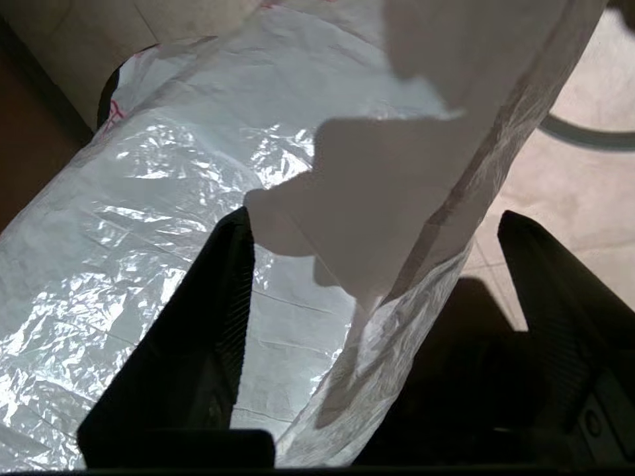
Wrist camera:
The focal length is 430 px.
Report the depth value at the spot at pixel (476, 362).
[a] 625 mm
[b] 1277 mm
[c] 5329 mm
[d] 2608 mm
[a]
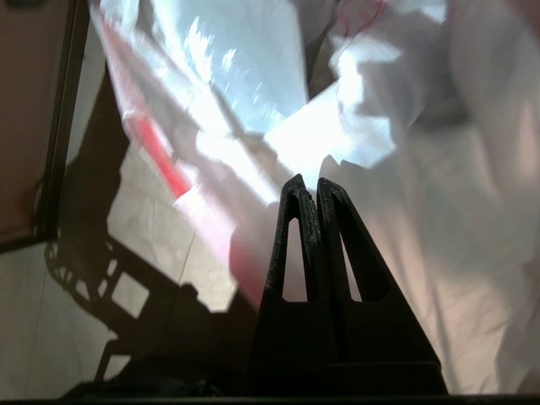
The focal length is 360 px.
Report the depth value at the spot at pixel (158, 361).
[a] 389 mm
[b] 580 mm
[b]
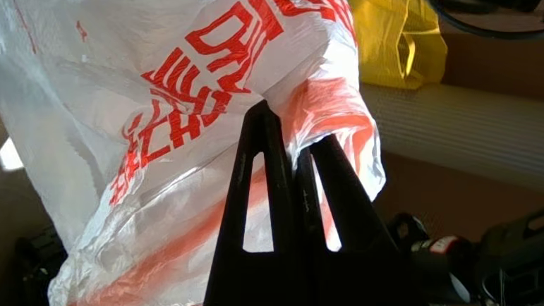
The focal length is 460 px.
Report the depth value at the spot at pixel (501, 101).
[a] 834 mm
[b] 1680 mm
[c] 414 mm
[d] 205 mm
[a]
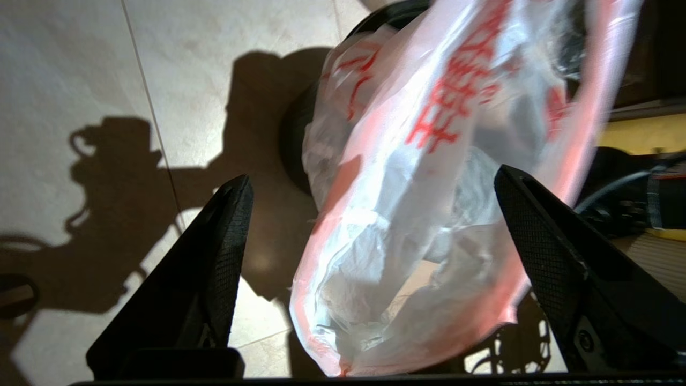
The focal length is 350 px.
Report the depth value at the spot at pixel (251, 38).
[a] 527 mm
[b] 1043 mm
[a]
